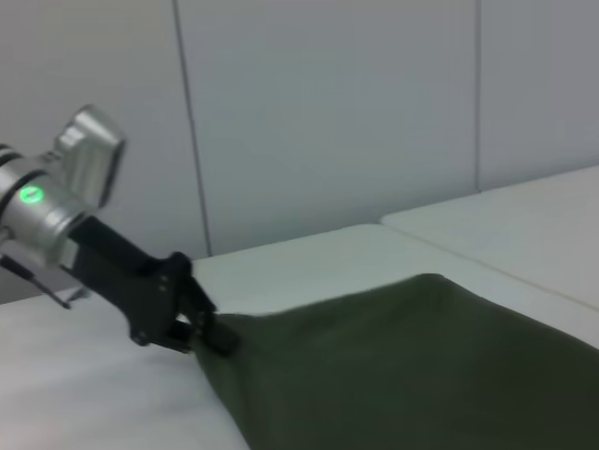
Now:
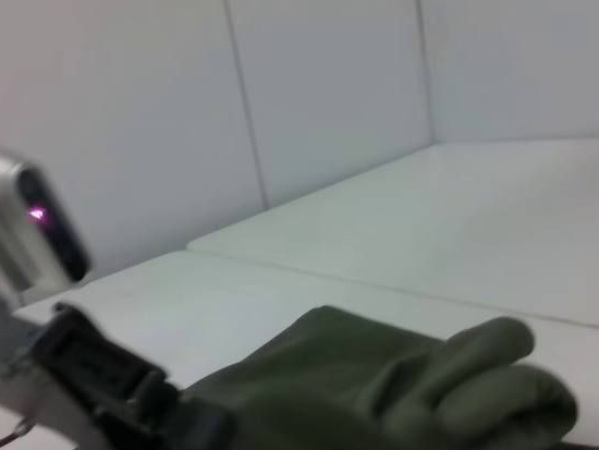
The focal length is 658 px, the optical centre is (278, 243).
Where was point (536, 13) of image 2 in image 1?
out of view
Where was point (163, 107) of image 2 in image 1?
[384, 63]
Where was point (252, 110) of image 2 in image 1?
[482, 76]
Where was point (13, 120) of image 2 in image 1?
[230, 62]
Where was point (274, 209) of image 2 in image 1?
[486, 192]
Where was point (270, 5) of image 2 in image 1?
out of view
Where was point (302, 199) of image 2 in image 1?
[520, 185]
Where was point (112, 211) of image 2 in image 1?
[311, 171]
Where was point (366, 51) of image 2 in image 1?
out of view
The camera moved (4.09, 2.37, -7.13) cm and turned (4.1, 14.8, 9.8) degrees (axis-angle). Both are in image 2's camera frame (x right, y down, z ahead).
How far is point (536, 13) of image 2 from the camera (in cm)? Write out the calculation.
Match in image 1: out of view, so can't triangulate
Estimated depth ≈ 102.8 cm
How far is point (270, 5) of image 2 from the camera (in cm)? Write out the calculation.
Match in image 1: out of view, so can't triangulate
Estimated depth ≈ 101.5 cm
